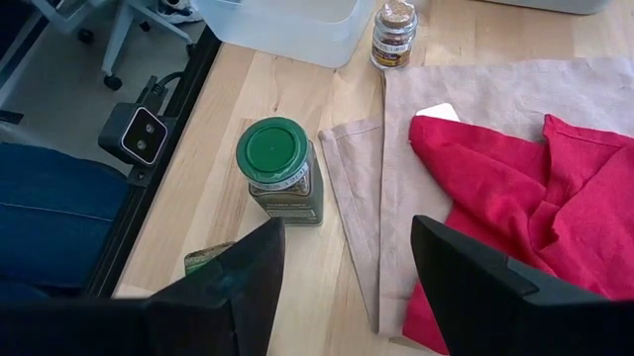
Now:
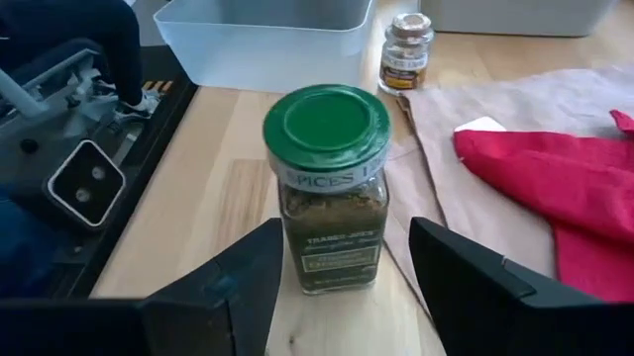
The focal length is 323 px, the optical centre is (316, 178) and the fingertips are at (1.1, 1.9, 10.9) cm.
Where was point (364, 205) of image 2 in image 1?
[295, 193]
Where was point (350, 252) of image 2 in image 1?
[294, 211]
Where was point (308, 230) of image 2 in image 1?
[266, 201]
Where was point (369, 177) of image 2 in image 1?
[297, 180]
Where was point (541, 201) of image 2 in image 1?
[450, 186]
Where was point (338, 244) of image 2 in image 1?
[285, 207]
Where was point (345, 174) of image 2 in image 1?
[277, 185]
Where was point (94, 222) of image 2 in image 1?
[149, 162]
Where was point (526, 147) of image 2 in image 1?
[460, 140]
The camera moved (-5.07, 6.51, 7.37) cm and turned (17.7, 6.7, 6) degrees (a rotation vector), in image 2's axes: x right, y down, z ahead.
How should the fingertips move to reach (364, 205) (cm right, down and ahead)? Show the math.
In image 1: (295, 193)
Lens distortion: small
With the camera's turn undone = (295, 193) rotated by (-17.7, -6.7, -6) degrees = (261, 303)
Parallax in x = 261 − 364 = -103 px
Pixels from centre = 261 − 316 = -55 px
Depth = (focal length × move right − pixels from centre × move ahead) ÷ parallax = (323 × (-5.07) − (-55) × 7.37) ÷ (-103) = (-1637.61 − (-405.35)) ÷ (-103) = -1232.26 ÷ (-103) = 12.0 cm
Right of the camera = (x − centre x) × depth ÷ focal length = (364 − 316) × 12.0 ÷ 323 = 1.8 cm
Down from the camera = (y − centre y) × depth ÷ focal length = (205 − 178) × 12.0 ÷ 323 = 1.0 cm
Offset = (right, down, depth) − fingertips = (1.8, 1.0, 12.0) − (1.1, 1.9, 10.9) = (0.7, -0.9, 1.1) cm
Between the fingers? maybe
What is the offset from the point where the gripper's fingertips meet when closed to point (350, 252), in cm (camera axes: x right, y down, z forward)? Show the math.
In image 1: (294, 211)
Lens distortion: small
With the camera's turn undone = (294, 211) rotated by (-17.7, -6.7, -6) degrees = (261, 325)
Parallax in x = 261 − 350 = -89 px
Pixels from centre = 261 − 316 = -55 px
Depth = (focal length × move right − pixels from centre × move ahead) ÷ parallax = (323 × (-5.07) − (-55) × 7.37) ÷ (-89) = (-1637.61 − (-405.35)) ÷ (-89) = -1232.26 ÷ (-89) = 13.8 cm
Right of the camera = (x − centre x) × depth ÷ focal length = (350 − 316) × 13.8 ÷ 323 = 1.5 cm
Down from the camera = (y − centre y) × depth ÷ focal length = (252 − 178) × 13.8 ÷ 323 = 3.2 cm
Offset = (right, down, depth) − fingertips = (1.5, 3.2, 13.8) − (1.1, 1.9, 10.9) = (0.4, 1.3, 2.9) cm
Between the fingers? no
